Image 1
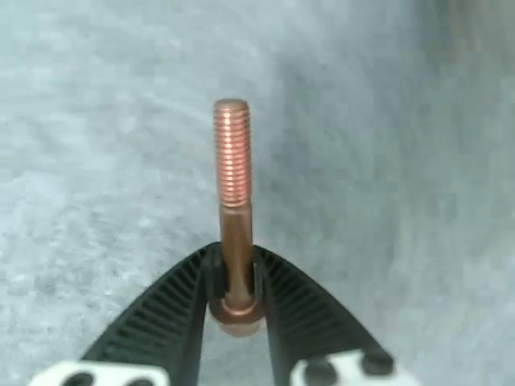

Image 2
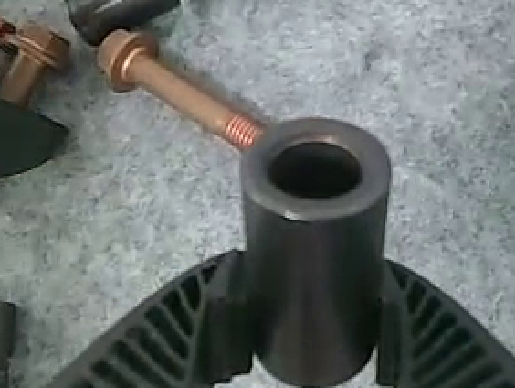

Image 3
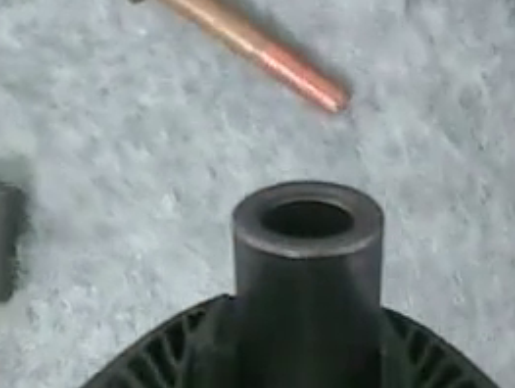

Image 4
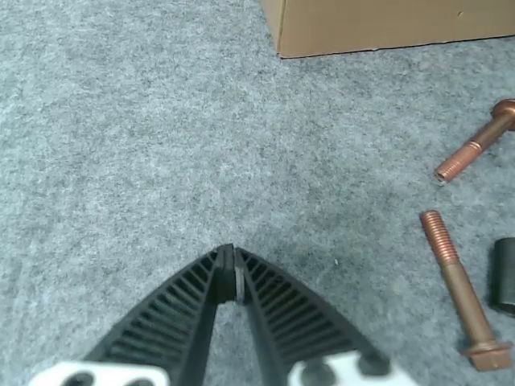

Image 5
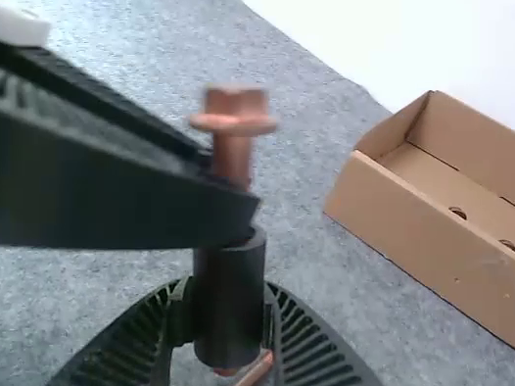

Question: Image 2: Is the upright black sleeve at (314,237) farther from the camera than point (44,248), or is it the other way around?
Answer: Point (44,248)

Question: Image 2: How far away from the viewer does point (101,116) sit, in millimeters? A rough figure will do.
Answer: 266 mm

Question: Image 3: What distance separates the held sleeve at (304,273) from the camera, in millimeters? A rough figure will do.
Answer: 110 mm

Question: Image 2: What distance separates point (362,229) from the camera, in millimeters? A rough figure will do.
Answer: 107 mm

